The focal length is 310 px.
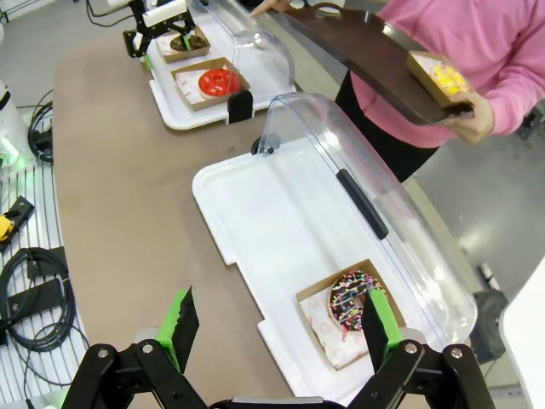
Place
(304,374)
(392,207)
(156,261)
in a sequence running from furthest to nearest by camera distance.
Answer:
(156,261) → (304,374) → (392,207)

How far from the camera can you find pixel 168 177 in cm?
54.0

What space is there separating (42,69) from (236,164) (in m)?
2.45

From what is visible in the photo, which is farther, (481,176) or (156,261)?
(481,176)

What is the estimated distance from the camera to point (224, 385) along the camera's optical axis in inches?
15.36

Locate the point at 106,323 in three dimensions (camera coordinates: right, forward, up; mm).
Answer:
(-256, 402, -173)

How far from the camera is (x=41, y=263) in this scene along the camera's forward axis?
0.54 m

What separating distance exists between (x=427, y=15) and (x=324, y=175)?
402mm

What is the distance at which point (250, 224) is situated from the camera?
0.51 m

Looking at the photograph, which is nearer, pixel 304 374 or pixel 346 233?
pixel 304 374

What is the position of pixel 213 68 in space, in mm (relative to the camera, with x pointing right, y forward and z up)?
(-147, 694, 351)

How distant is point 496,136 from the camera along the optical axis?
2.38 meters

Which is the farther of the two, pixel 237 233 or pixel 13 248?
pixel 13 248

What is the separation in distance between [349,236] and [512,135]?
321.7cm

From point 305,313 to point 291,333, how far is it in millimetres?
37

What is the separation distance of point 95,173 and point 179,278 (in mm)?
270

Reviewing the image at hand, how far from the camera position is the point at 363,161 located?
387 millimetres

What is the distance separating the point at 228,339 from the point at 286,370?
0.10 m

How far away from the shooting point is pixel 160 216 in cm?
50.2

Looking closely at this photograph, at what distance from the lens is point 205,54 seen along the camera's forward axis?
718 mm

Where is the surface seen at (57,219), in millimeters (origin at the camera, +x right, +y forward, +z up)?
(-514, 608, -20)

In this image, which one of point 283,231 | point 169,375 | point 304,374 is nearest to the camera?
point 169,375

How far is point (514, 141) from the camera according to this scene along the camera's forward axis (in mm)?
2446
